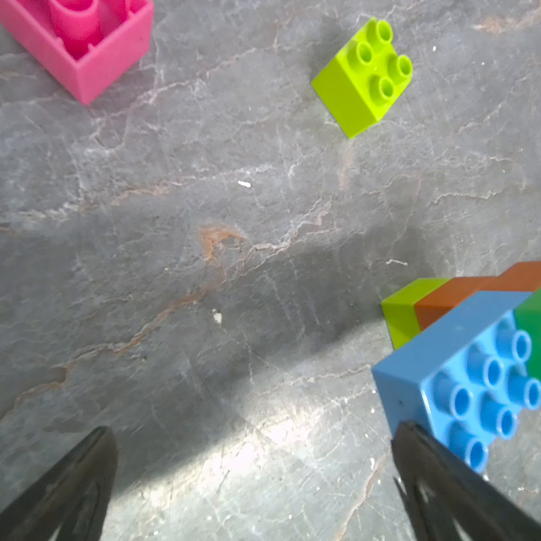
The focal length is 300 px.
Input: If the pink brick at <88, 74> had to be moved to sit on the centre marker, should it go right or left?
Output: right
Input: If you walked around to the far side and faced the camera, would the orange brick at <532, 277> be on your right or left relative to the pink brick at <88, 74>?
Output: left
Input: To touch the green square lego brick at <361, 83>, would the camera have to travel farther than the blue brick at <454, 382> is from it?
Output: yes
Input: Is nudging the orange brick at <532, 277> to the right in the camera frame the way to close the gap between it and the gripper?
Output: no
Input: If you cropped inward from the right edge of this photo, which would be cut off first, the blue brick at <454, 382> or the green square lego brick at <361, 83>?
Output: the blue brick
Input: Were both items moved onto the same ray from the camera without changing their distances, which would be the occluded one, the green square lego brick at <361, 83> or the blue brick at <454, 382>?
Output: the green square lego brick
